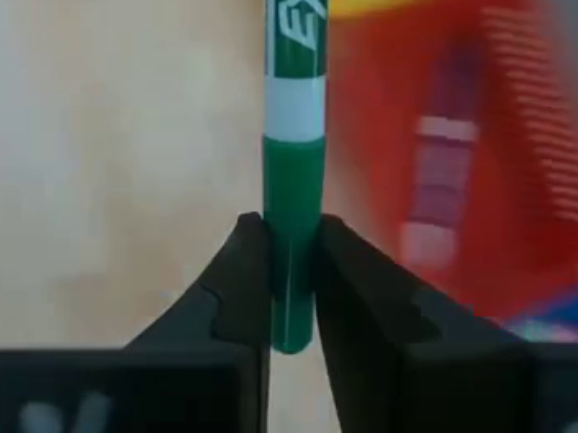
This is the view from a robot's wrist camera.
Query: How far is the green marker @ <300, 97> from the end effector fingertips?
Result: 3.3 centimetres
